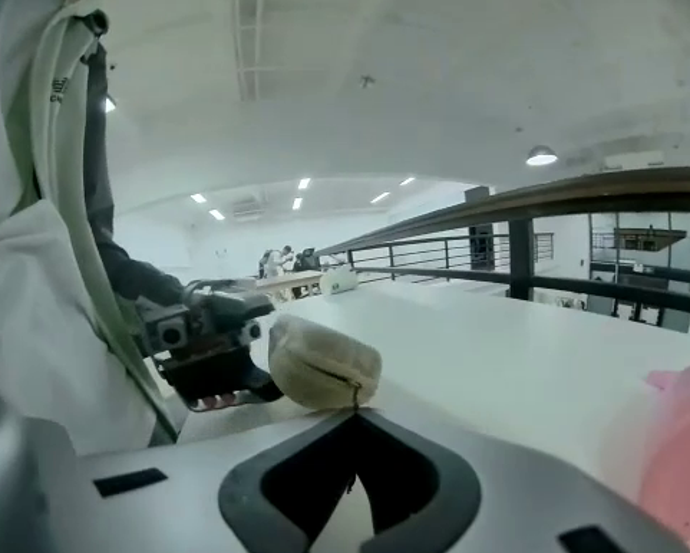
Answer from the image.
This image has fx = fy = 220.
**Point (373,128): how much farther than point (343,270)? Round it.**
Roughly 1.97 meters farther from the camera.

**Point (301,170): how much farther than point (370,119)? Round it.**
Roughly 0.50 meters farther from the camera.

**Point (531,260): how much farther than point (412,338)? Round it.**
Roughly 0.15 meters farther from the camera.

